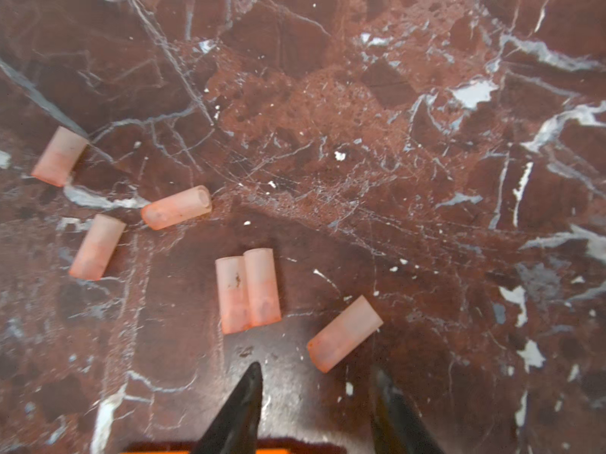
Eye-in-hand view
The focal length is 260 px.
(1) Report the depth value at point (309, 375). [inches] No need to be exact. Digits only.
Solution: 5
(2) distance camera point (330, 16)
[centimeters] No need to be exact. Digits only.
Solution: 16
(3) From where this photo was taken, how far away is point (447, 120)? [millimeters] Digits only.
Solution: 137
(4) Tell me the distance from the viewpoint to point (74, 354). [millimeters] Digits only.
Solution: 161
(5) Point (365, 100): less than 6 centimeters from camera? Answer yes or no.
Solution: no
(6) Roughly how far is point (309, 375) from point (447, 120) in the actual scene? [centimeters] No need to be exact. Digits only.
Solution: 15
